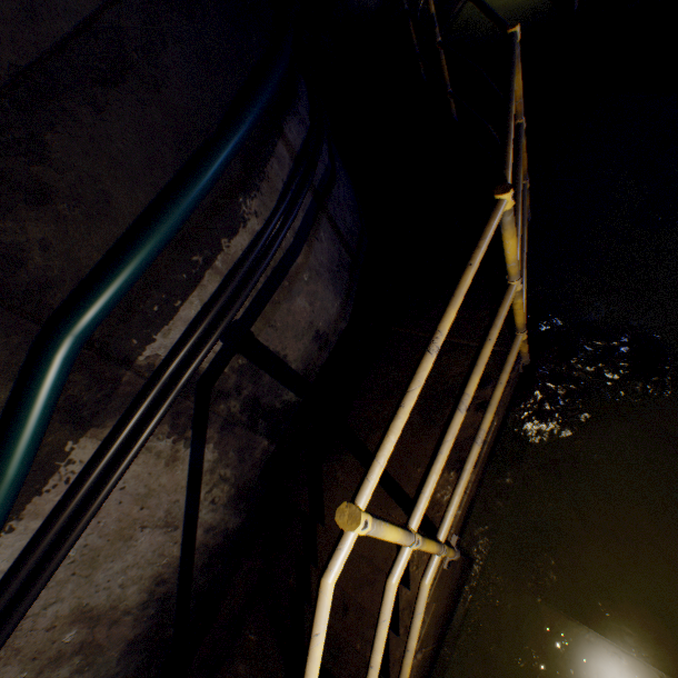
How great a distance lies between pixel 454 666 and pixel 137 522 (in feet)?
7.41

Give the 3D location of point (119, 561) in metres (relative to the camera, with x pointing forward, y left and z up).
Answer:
(1.98, 1.22, -1.24)

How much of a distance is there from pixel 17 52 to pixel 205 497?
228cm

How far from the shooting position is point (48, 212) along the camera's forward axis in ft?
4.54

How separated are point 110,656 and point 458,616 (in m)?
2.16

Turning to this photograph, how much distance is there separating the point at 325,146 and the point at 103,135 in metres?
1.94

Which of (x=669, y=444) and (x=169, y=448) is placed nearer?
(x=169, y=448)

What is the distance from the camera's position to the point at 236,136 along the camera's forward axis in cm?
182

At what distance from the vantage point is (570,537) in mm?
2415

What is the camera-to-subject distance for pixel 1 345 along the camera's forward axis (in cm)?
138

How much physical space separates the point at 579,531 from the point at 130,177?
3382 millimetres

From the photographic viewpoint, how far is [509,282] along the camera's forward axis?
1689 millimetres

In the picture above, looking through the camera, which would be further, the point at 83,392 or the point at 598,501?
the point at 598,501

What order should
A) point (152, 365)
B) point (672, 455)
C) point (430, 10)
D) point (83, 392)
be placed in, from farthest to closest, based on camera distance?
point (430, 10) > point (672, 455) > point (152, 365) > point (83, 392)

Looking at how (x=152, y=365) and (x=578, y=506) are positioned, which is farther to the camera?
(x=578, y=506)

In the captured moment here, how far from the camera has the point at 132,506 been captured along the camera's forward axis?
1.96m

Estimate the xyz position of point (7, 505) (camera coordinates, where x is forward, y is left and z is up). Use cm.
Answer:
(140, 130, -65)

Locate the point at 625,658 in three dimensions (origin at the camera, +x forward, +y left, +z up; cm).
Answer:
(202, -168, -187)

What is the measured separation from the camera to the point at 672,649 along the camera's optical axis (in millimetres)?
1961

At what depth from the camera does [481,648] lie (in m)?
2.32

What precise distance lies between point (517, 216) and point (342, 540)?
70.5 inches

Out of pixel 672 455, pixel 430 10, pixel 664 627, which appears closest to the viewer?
pixel 664 627

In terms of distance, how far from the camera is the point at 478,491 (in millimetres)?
2648
